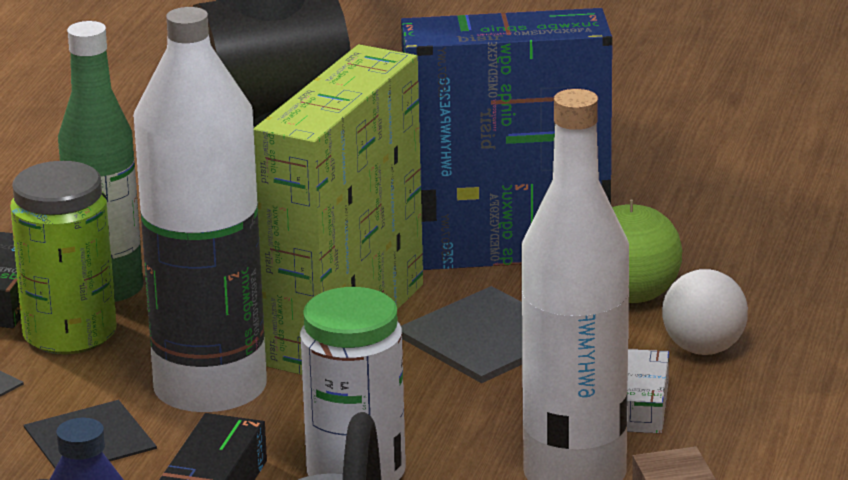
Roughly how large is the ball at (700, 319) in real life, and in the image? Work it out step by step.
Actual size: about 6.5 cm
Edges: (686, 349), (723, 274)
Apparent size = sqrt((723 - 686)^2 + (349 - 274)^2) = 84 px
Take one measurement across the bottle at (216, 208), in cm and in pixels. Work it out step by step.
Actual size: about 8.6 cm
Edges: (141, 212), (257, 206)
Apparent size = sqrt((257 - 141)^2 + (212 - 206)^2) = 116 px
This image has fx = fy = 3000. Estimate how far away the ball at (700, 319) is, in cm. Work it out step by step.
Depth = focal length * actual size / apparent size = 3000 * 6.5 / 84 = 232.1 cm
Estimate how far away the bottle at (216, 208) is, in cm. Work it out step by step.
Depth = focal length * actual size / apparent size = 3000 * 8.6 / 116 = 222.4 cm
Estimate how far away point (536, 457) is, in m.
2.18
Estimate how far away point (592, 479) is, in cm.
217.3
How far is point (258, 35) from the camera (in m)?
2.46
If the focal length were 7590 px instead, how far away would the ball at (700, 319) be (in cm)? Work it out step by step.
Depth = focal length * actual size / apparent size = 7590 * 6.5 / 84 = 587.3 cm
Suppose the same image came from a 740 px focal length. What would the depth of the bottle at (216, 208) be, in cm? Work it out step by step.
Depth = focal length * actual size / apparent size = 740 * 8.6 / 116 = 54.9 cm
